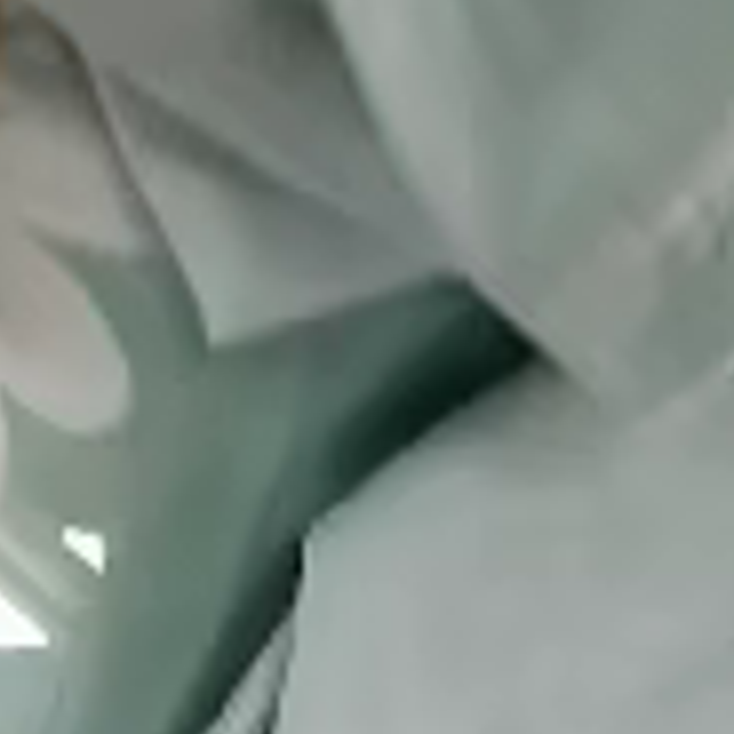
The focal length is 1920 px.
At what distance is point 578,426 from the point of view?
29.5 cm

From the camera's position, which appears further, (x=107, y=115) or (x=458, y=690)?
(x=458, y=690)

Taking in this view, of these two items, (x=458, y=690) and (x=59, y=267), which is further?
(x=458, y=690)

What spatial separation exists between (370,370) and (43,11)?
7.9 cm

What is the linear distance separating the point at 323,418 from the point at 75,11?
74mm

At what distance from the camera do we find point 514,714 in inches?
12.46

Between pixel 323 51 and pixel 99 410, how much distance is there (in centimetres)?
4.9

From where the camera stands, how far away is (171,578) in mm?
251

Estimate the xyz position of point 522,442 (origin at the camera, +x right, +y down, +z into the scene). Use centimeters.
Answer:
(2.3, 1.1, 28.7)

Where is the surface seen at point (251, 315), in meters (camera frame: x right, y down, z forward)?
(-0.014, -0.006, 0.239)

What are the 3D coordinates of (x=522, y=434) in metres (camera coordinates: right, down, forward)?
(0.023, 0.010, 0.286)

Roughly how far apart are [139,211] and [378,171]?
3.6 cm

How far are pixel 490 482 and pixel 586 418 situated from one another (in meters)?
0.020

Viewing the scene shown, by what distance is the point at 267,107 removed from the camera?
0.742ft

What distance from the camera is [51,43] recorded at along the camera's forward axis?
202 mm

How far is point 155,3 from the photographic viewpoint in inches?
8.25

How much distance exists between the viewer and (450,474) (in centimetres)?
27.9

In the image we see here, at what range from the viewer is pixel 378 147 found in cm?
24.0

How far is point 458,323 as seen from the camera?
269mm

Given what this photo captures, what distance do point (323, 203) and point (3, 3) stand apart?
0.056 m
